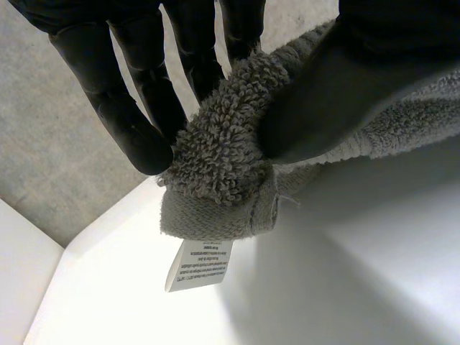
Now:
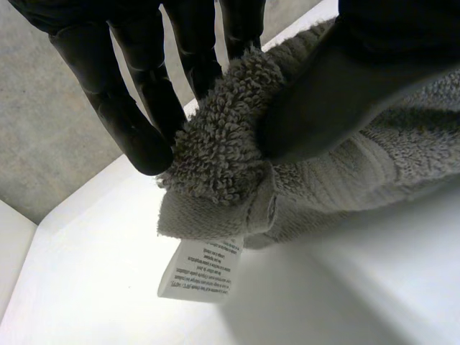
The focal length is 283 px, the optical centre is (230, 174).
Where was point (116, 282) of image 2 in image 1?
[134, 313]
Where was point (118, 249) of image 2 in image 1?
[139, 276]
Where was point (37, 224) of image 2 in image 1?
[64, 248]
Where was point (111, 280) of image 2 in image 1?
[129, 310]
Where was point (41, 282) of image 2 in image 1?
[61, 309]
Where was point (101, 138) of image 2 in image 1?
[128, 161]
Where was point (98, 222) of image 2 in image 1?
[120, 246]
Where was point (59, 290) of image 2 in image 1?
[77, 319]
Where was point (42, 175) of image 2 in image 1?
[71, 198]
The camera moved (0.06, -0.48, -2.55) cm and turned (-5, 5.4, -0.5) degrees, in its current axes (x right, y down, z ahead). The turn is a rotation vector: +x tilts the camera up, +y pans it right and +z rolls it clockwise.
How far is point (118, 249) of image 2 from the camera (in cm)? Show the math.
In image 1: (139, 276)
Lens distortion: small
Without the rotation = (139, 276) rotated by (5, -5.4, 0.5) degrees = (111, 251)
Disparity in x = 111 - 118 = -7 px, too small to triangulate
Estimated depth ≈ 36.8 cm
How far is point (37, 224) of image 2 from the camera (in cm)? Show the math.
In image 1: (64, 248)
Lens distortion: small
Without the rotation = (64, 248) rotated by (5, -5.4, 0.5) degrees = (29, 224)
Disparity in x = 29 - 37 = -8 px, too small to triangulate
Estimated depth ≈ 64.9 cm
